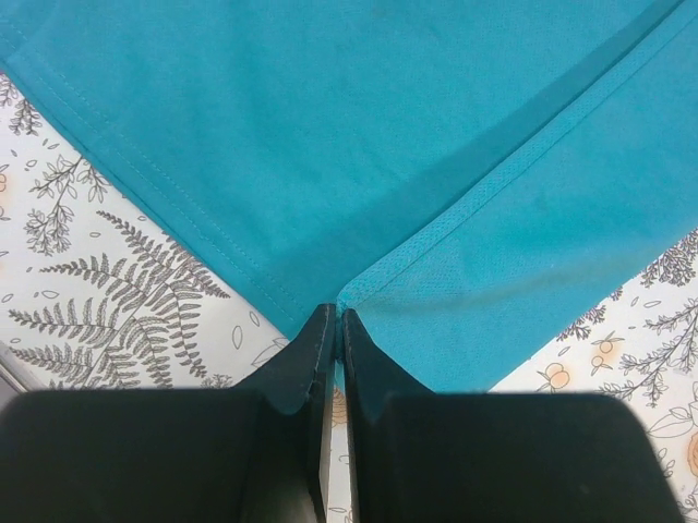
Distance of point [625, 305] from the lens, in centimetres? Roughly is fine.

Roughly 23 cm from the viewpoint.

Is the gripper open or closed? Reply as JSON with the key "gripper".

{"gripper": "closed"}

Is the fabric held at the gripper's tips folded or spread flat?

It is folded over, with one layer lying on another.

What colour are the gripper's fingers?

Black

